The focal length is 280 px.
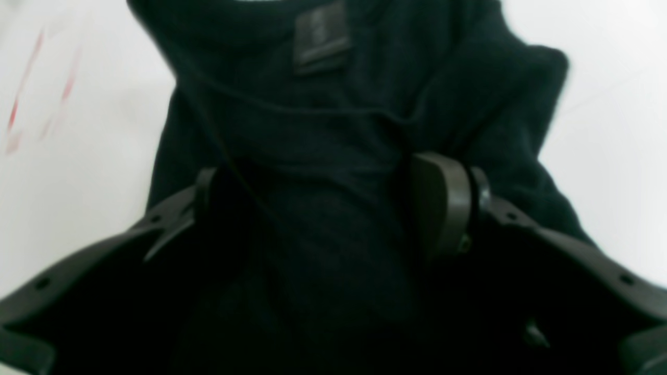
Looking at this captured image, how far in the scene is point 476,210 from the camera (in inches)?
3.00

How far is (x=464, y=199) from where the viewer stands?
7.5 centimetres

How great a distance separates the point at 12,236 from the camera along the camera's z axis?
168 millimetres
